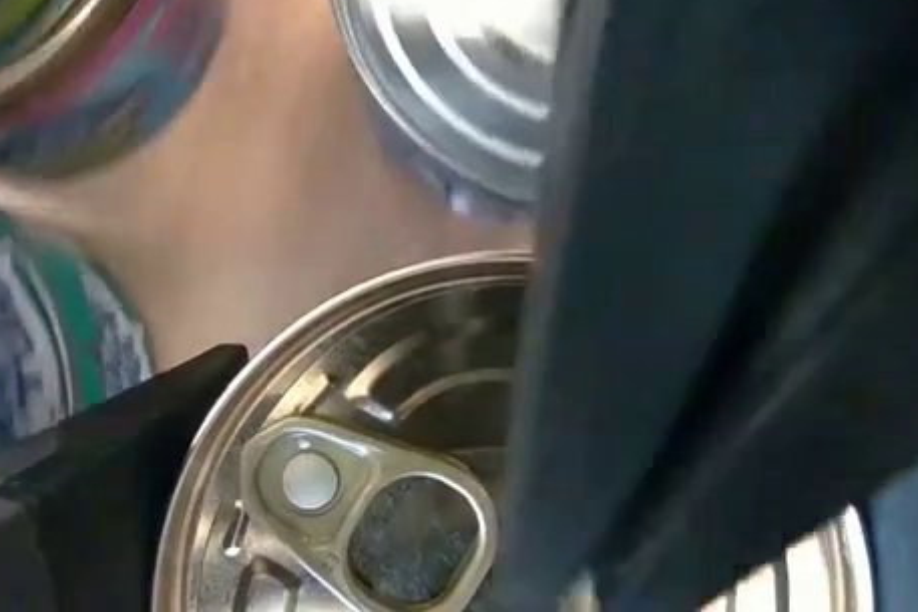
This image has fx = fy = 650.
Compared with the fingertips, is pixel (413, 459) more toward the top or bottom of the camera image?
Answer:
bottom
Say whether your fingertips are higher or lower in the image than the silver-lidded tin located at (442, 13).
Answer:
lower
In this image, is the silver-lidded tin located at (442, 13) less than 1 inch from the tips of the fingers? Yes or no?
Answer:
no
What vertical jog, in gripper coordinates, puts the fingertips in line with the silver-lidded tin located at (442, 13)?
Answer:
up 57 mm
